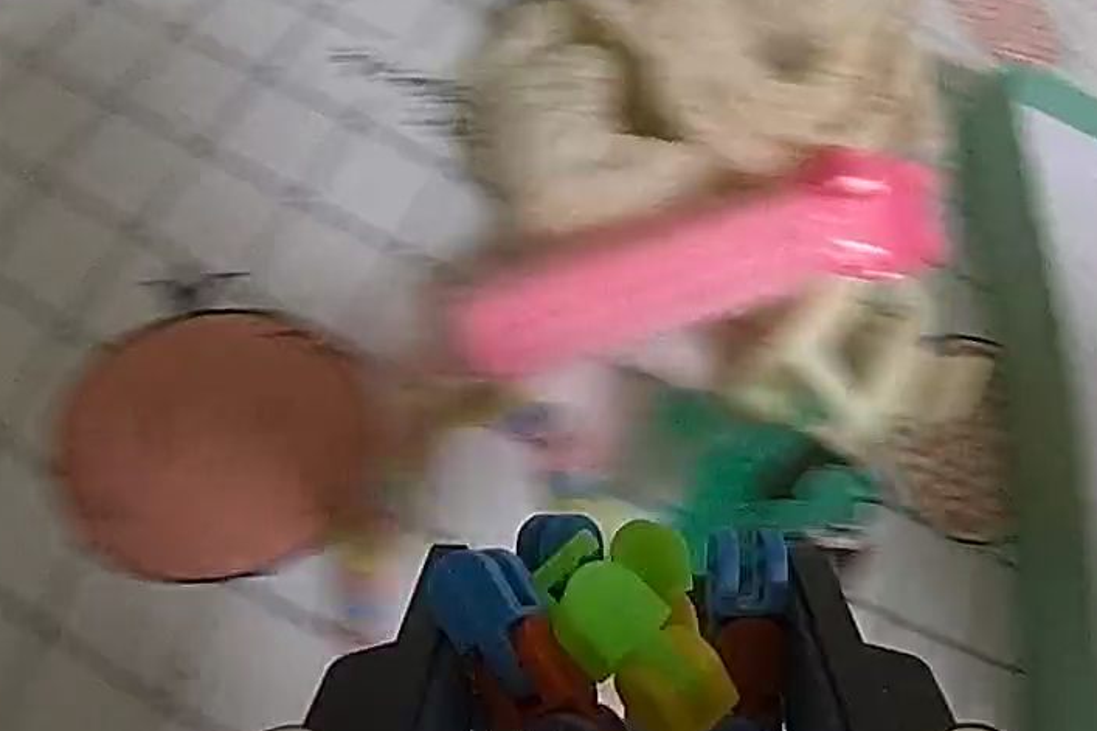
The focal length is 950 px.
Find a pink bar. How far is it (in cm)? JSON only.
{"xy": [858, 213], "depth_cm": 20.0}
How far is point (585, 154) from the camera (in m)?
0.220
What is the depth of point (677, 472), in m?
0.221
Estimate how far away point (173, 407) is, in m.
0.186
